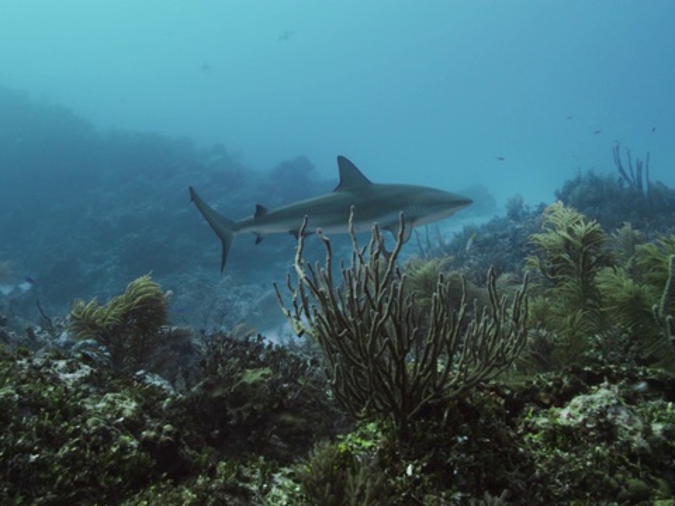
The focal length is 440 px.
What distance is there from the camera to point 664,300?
315 cm

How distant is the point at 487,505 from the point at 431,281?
5.13 metres

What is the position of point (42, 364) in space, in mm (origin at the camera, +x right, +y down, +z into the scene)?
(-2259, 858, 3364)

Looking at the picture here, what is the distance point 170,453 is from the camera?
9.34 feet

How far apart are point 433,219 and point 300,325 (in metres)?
5.73

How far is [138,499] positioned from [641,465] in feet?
8.90

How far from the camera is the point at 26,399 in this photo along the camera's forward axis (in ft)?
8.78

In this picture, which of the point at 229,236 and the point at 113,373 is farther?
the point at 229,236

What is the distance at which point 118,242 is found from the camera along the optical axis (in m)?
25.5

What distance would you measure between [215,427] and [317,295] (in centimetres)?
174

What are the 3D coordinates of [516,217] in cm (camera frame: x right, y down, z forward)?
(956, -190, 2313)

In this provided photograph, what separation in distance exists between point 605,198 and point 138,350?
66.2 ft

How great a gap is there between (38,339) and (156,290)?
4625 mm

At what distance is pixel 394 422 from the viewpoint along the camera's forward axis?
2.71m

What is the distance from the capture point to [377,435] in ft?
8.84

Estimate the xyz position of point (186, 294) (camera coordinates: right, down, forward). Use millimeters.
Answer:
(-6745, 1857, 19520)

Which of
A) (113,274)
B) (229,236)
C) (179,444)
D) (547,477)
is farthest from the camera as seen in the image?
(113,274)

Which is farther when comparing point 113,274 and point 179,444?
point 113,274

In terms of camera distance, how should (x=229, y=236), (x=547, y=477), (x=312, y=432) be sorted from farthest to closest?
1. (x=229, y=236)
2. (x=312, y=432)
3. (x=547, y=477)

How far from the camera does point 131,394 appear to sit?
3175mm

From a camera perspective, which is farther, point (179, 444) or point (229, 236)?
point (229, 236)

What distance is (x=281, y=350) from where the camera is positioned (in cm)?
462

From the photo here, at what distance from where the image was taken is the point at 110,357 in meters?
5.34
